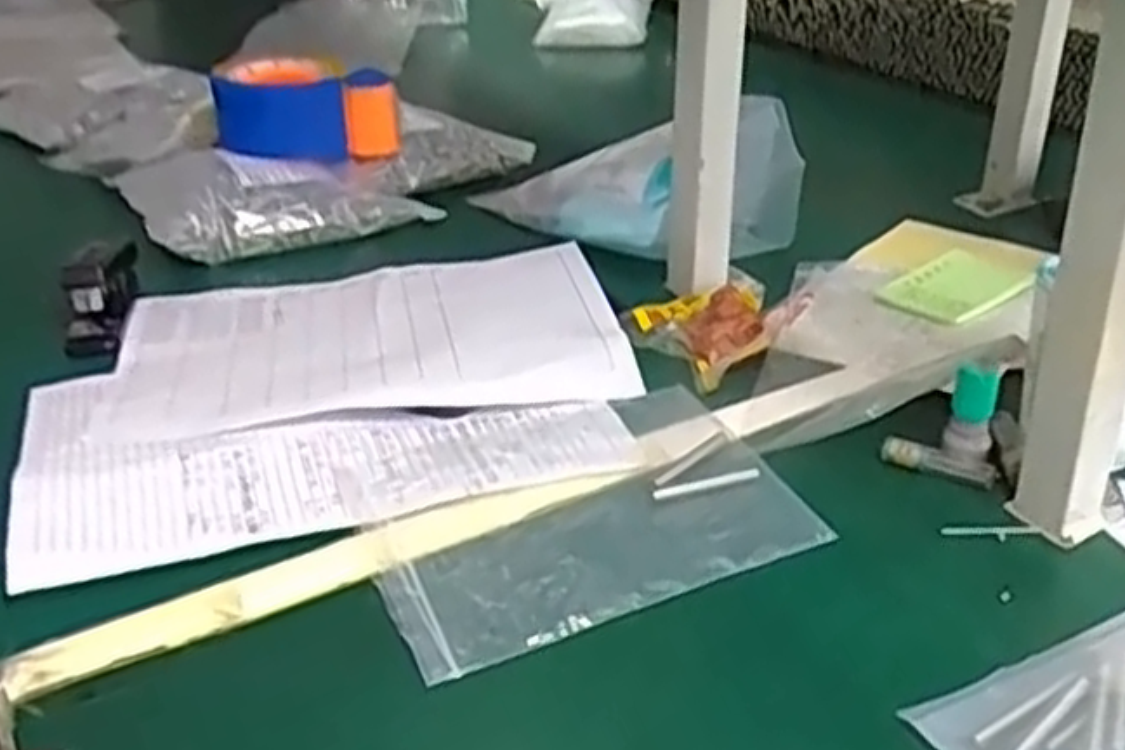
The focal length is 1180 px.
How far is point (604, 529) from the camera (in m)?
0.565
